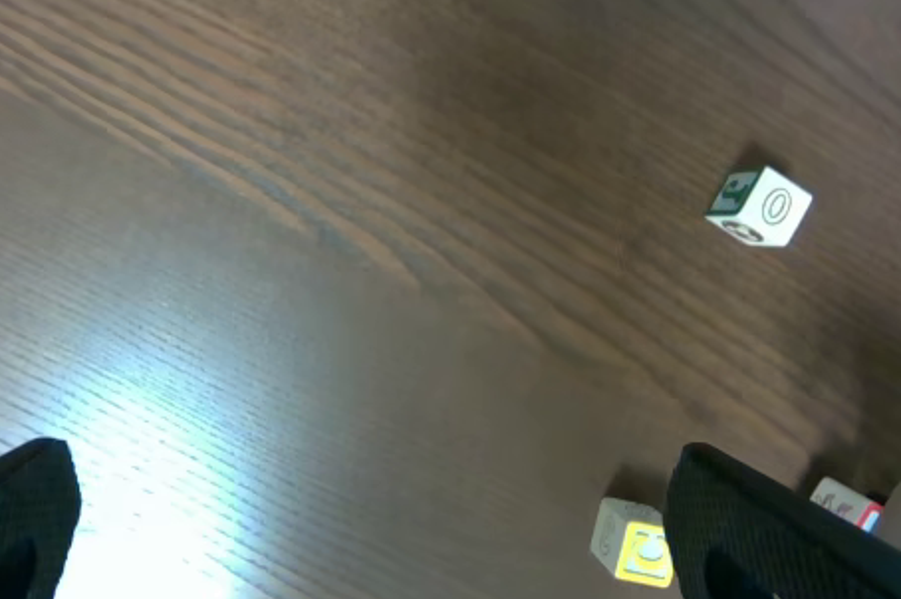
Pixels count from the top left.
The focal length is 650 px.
Input: How much further along its pointing direction must the tool tip go to reach the level of the white cube at (761, 207)?
Output: around 226 mm
Input: Lateral offset, tool tip to the white cube at (761, 207)?
Output: 198 mm right
